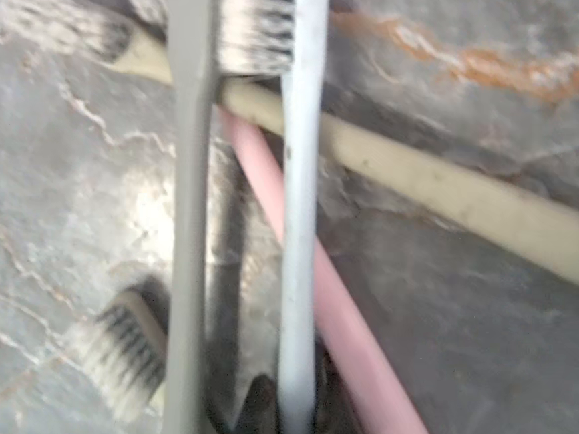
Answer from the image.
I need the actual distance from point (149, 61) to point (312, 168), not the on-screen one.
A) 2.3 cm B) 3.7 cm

B

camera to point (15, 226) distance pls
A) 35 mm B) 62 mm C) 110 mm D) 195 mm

C

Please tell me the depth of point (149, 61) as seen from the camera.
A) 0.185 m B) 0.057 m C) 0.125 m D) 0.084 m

D

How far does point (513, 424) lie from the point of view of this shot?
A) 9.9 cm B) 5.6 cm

A

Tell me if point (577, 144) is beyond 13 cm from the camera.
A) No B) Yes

A

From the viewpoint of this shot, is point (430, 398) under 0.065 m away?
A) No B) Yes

A

